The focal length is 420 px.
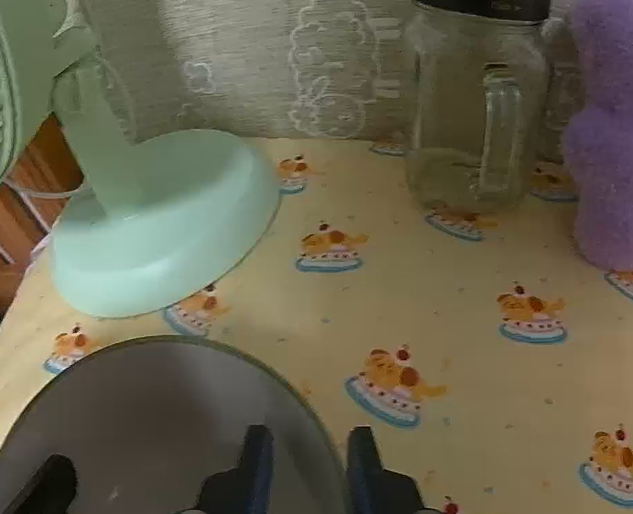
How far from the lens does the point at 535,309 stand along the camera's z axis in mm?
197

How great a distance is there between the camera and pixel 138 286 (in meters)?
0.227

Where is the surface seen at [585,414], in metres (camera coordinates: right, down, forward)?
(0.126, 0.067, 0.157)

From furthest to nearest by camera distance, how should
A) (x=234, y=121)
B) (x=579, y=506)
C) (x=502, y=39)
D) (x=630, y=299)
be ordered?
1. (x=234, y=121)
2. (x=630, y=299)
3. (x=502, y=39)
4. (x=579, y=506)

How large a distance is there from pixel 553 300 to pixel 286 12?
0.801ft

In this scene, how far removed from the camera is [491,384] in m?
0.174

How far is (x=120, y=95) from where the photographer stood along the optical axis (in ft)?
1.058

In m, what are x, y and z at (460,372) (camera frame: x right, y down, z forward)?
(0.066, 0.051, 0.180)

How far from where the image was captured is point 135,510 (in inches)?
5.16

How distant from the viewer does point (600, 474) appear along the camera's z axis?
5.39 inches

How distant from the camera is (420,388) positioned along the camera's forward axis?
178 millimetres

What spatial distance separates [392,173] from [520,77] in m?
0.122

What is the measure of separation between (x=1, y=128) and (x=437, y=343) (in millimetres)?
206

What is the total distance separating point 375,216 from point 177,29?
0.204 m

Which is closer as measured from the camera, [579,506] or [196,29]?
[579,506]

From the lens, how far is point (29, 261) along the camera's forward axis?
51.1 centimetres

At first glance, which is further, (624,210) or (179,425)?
(624,210)
